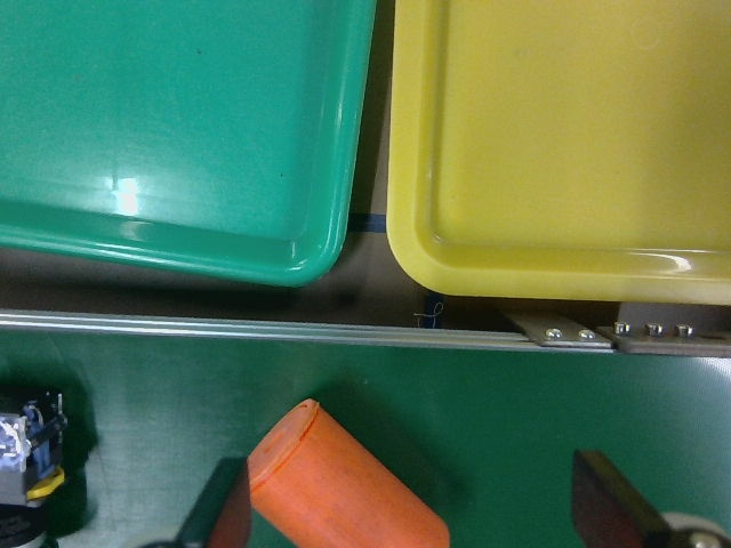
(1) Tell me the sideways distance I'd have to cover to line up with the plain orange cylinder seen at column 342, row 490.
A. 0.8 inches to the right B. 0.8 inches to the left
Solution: B
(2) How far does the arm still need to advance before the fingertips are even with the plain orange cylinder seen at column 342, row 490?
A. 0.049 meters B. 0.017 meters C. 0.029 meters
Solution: C
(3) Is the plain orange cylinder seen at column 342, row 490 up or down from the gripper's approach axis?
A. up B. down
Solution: B
